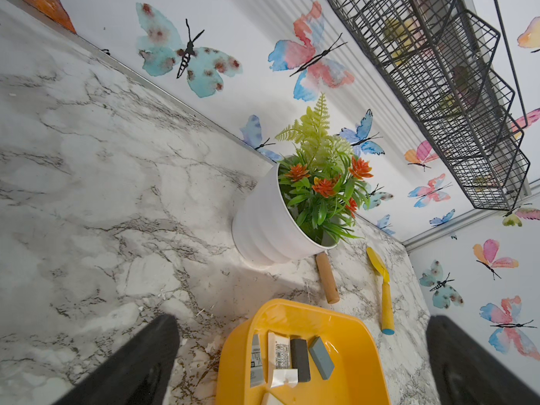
Question: right shift needed to reach the box at (362,362)? (yes/no)
Answer: Yes.

Question: What is the depth gap between the gripper fingertips and the box at (362,362), along the approach direction only?
Answer: Close to 15.8cm.

Question: How far above or below the gripper's pointing line does the box at (362,362) sit in the in-hand camera?
Answer: About 30.0cm down.

